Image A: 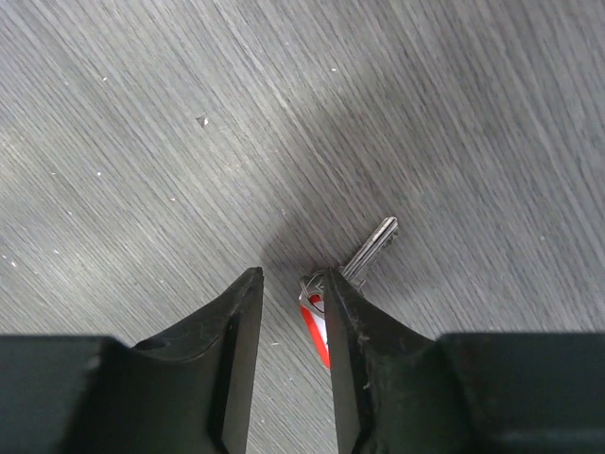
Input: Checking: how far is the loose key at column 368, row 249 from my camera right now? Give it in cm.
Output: 14.6cm.
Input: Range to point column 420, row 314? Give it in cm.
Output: 15.4cm.
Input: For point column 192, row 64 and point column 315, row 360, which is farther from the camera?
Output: Point column 315, row 360.
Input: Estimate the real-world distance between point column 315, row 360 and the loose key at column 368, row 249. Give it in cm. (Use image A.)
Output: 6.2cm.
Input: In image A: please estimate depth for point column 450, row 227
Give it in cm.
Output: 13.7cm.
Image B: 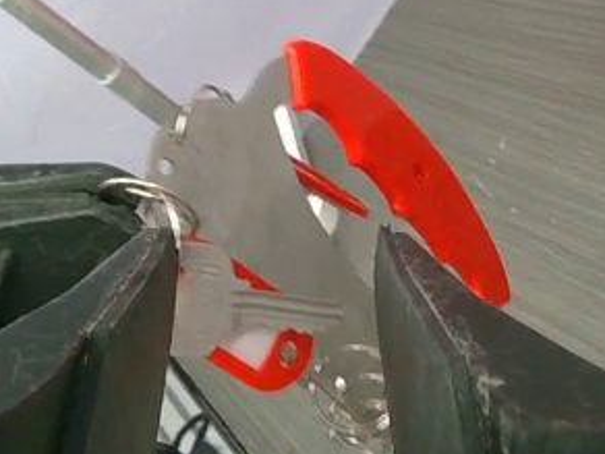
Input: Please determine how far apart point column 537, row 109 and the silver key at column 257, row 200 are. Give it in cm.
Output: 51.6cm.
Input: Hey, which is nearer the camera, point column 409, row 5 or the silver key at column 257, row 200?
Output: The silver key at column 257, row 200.
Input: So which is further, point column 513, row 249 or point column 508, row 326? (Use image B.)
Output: Point column 513, row 249.
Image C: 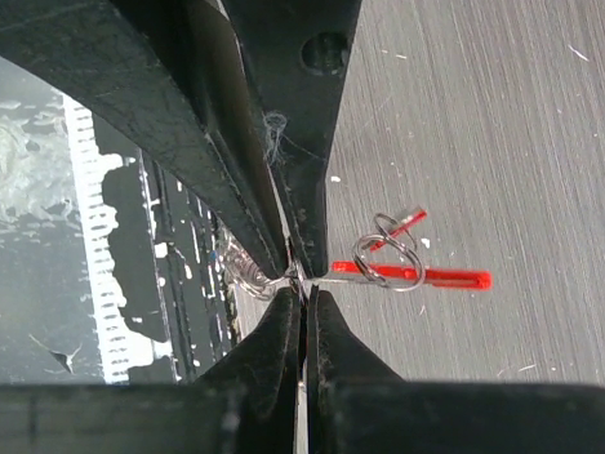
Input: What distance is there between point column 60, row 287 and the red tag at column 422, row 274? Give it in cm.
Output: 35.0cm.
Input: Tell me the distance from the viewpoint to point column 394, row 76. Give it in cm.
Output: 49.8cm.
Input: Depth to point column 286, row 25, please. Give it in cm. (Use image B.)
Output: 86.7cm.
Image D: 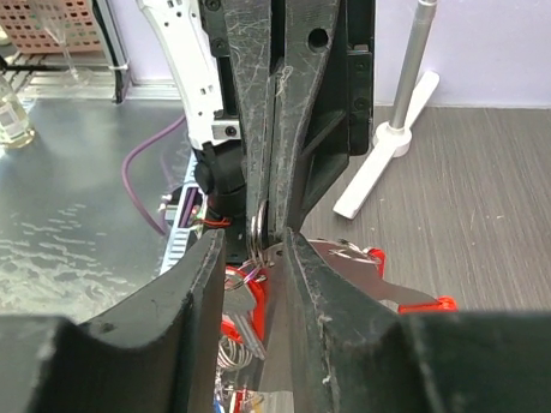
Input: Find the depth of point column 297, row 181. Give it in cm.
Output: 16.9cm.
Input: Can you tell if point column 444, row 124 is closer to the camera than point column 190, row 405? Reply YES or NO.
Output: NO.
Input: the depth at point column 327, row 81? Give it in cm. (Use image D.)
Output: 19.7cm.
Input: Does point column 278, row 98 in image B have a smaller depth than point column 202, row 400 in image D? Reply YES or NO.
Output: NO.
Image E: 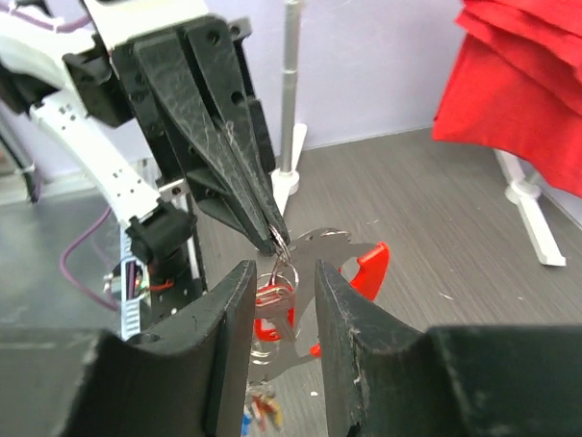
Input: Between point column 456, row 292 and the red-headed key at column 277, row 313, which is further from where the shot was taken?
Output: Point column 456, row 292.
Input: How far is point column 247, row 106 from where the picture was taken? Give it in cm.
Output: 20.2cm.
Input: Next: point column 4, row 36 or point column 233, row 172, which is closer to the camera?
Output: Point column 233, row 172.
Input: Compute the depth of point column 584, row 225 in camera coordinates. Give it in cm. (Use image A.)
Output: 13.0cm.
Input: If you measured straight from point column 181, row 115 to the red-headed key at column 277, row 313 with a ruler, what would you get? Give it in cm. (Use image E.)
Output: 11.1cm.
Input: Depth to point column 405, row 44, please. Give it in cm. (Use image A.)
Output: 11.6cm.
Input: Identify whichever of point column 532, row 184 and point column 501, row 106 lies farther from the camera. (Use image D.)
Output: Point column 501, row 106.
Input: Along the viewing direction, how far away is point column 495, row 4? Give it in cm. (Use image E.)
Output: 53.8cm.
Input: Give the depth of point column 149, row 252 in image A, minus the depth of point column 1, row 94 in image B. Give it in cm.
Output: -58.8cm.
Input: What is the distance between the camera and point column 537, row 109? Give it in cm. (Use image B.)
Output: 65.6cm.
